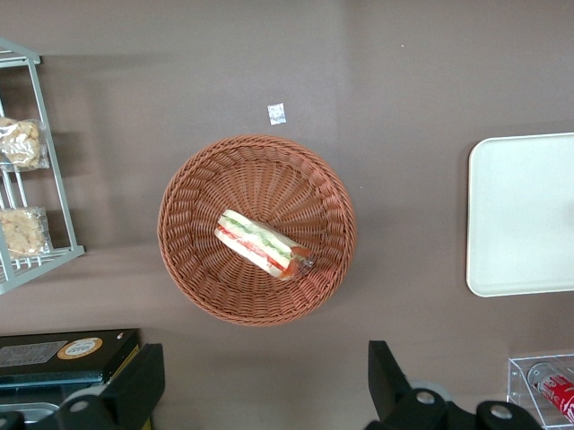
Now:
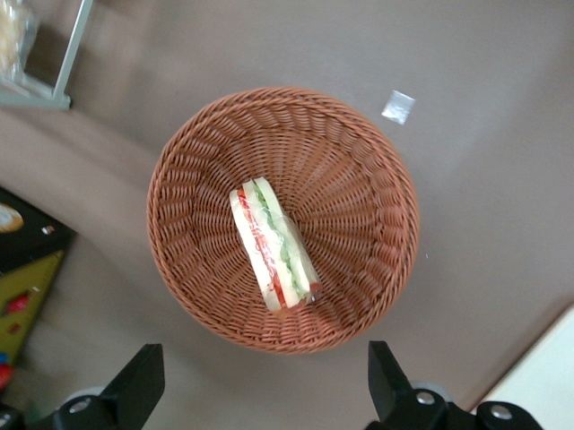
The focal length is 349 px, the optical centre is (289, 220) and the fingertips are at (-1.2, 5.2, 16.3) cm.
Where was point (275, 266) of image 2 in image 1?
[264, 251]
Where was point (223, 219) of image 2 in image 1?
[222, 252]
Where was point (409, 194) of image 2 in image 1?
[316, 159]
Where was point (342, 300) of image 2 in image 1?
[329, 250]
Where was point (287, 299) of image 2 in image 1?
[283, 264]
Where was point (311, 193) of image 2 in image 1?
[262, 198]
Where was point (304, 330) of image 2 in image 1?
[318, 284]
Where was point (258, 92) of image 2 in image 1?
[189, 162]
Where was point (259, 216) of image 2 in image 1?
[238, 232]
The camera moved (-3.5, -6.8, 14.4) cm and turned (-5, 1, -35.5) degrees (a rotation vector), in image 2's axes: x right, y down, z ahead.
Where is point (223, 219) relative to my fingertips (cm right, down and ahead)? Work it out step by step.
In image 1: (222, 252)
Lens distortion: small
Without the rotation = (222, 252) rotated by (5, -1, 35.5) degrees = (219, 177)
Disparity in y = 177 - 219 = -42 px
Pixels from centre = 177 - 220 = -43 px
Depth = (focal length × move down - pixels from centre × move ahead) / disparity = (349 × (-6.8) - (-43) × 14.4) / (-42) = (-2373.2 - (-619.2)) / (-42) = -1754 / (-42) = 41.8 cm
Right of the camera = (x - centre x) × depth / focal length = (223 - 289) × 41.8 / 349 = -7.9 cm
Down from the camera = (y - centre y) × depth / focal length = (219 - 220) × 41.8 / 349 = -0.1 cm
From the fingertips = (right, down, depth) - fingertips = (-7.9, -0.1, 41.8) - (-1.2, 5.2, 16.3) = (-6.7, -5.3, 25.5) cm
Between the fingers? no
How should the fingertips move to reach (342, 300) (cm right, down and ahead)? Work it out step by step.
In image 1: (329, 250)
Lens distortion: small
Without the rotation = (329, 250) rotated by (5, -1, 35.5) degrees = (307, 237)
Disparity in y = 237 - 300 = -63 px
Pixels from centre = 237 - 220 = 17 px
Depth = (focal length × move down - pixels from centre × move ahead) / disparity = (349 × (-6.8) - 17 × 14.4) / (-63) = (-2373.2 - 244.8) / (-63) = -2618 / (-63) = 41.6 cm
Right of the camera = (x - centre x) × depth / focal length = (342 - 289) × 41.6 / 349 = 6.3 cm
Down from the camera = (y - centre y) × depth / focal length = (300 - 220) × 41.6 / 349 = 9.5 cm
From the fingertips = (right, down, depth) - fingertips = (6.3, 9.5, 41.6) - (-1.2, 5.2, 16.3) = (7.5, 4.3, 25.3) cm
Between the fingers? no
